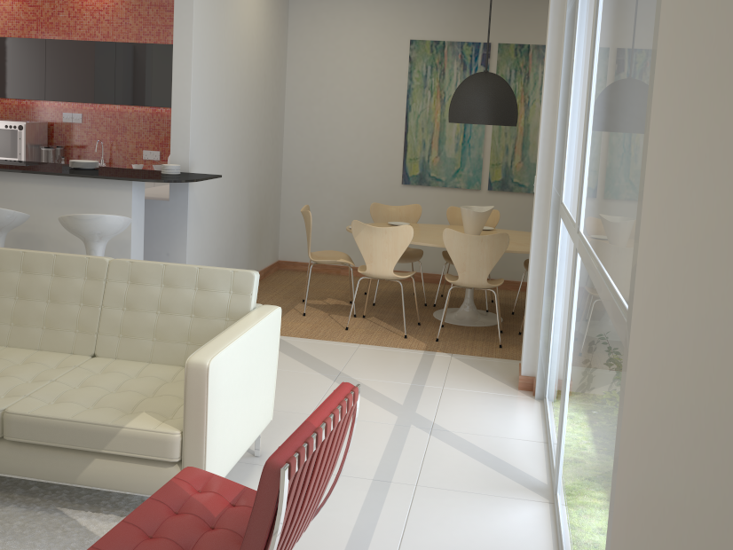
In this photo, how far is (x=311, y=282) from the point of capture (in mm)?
8097

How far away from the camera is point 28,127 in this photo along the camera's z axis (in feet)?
27.8

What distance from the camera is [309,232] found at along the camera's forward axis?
672 centimetres

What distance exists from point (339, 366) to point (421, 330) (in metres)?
1.24

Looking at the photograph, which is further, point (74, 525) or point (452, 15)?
point (452, 15)

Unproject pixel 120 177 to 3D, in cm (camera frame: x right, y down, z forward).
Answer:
(-168, -66, 536)

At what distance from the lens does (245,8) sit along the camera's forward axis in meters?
6.85

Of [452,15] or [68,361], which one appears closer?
[68,361]

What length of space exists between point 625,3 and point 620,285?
94 cm

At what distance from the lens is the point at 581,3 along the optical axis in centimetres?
427

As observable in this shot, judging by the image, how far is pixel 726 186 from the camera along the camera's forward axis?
3.00 ft

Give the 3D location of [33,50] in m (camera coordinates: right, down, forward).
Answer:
(-3.59, -2.42, 8.36)

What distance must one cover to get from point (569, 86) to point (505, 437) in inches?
82.4

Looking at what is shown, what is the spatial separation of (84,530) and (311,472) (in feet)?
4.54

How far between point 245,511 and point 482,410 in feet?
7.56

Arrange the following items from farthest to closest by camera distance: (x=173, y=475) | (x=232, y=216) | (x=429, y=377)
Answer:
(x=232, y=216) > (x=429, y=377) > (x=173, y=475)

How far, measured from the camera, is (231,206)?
7.02 metres

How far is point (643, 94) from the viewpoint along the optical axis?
196 cm

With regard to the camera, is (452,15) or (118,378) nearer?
(118,378)

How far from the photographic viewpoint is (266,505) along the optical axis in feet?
7.01

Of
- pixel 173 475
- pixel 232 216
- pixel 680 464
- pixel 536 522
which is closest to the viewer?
pixel 680 464

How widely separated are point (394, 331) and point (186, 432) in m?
3.41

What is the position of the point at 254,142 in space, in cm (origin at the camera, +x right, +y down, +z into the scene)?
(-107, -127, 746)
